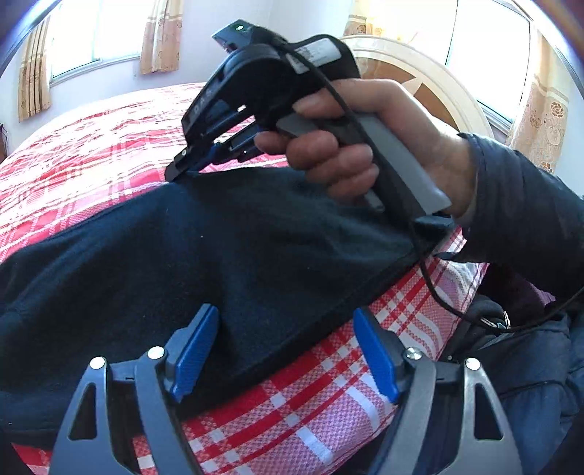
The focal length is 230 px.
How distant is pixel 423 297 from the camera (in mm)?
161

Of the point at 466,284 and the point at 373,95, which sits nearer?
the point at 373,95

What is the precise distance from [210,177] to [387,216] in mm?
165

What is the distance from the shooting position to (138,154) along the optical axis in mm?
223

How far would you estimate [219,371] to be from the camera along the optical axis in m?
0.092

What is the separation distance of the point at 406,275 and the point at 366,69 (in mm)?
1519

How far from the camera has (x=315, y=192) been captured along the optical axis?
19.4cm

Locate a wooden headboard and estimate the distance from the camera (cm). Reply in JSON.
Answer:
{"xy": [431, 83], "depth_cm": 75.8}

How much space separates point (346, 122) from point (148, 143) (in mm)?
286

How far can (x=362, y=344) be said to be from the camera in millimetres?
97

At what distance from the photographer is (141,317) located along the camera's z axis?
9.9 centimetres

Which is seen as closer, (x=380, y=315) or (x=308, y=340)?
(x=308, y=340)

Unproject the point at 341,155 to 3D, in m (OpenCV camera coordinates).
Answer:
(0.029, -0.049, 0.106)

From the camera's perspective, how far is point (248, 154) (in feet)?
0.642

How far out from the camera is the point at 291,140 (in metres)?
0.117

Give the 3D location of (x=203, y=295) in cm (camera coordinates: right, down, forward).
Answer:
(-4.5, 2.5, 11.6)

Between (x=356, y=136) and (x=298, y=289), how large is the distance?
9.3 centimetres

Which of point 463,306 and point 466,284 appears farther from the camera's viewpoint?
point 466,284
